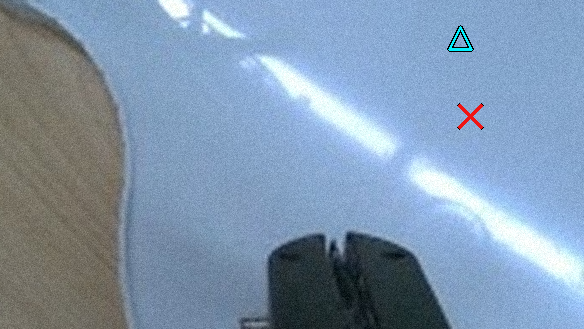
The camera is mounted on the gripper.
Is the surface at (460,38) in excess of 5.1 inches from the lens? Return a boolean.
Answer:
true
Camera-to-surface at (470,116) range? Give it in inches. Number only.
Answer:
7.5
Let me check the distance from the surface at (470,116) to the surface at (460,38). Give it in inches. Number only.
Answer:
0.8
